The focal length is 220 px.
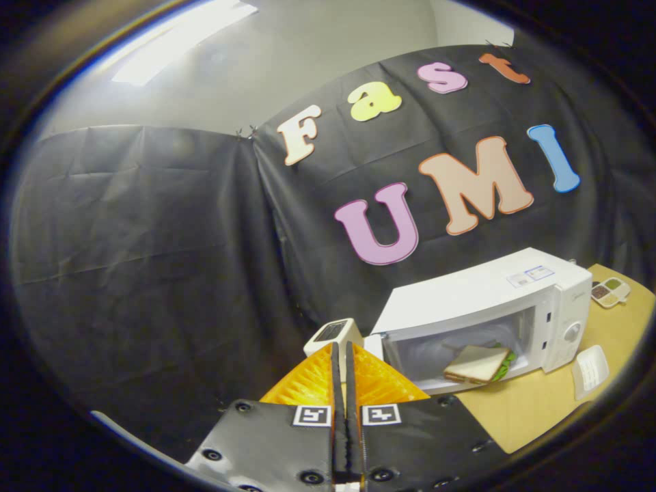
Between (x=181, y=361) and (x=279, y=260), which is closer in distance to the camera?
(x=181, y=361)

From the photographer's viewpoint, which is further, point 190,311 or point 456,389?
point 190,311

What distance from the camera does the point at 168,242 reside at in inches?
24.36

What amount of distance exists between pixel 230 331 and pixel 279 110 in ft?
4.157

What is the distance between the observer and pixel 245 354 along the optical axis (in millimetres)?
685

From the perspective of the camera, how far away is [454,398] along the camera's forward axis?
0.057 m

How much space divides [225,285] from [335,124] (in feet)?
2.884

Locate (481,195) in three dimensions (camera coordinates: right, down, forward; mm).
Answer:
(514, -206, 612)

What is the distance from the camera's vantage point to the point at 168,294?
0.562 m

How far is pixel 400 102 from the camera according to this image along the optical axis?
2.271 feet

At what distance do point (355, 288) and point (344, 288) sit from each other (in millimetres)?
54

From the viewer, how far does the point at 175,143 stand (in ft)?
2.388

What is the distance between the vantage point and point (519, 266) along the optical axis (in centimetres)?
36.3

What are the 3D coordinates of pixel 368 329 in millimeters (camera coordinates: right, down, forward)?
(178, 430, 926)

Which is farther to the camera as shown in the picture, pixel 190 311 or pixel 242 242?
pixel 242 242

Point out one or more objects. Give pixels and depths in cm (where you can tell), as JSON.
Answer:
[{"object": "sandwich", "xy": [477, 363]}, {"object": "wooden table", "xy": [535, 410]}, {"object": "little divided dish", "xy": [610, 292]}, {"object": "open door", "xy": [335, 333]}, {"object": "white microwave", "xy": [487, 294], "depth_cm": 32.2}]

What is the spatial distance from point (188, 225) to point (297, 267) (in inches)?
21.02

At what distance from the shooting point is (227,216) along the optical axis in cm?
85.3
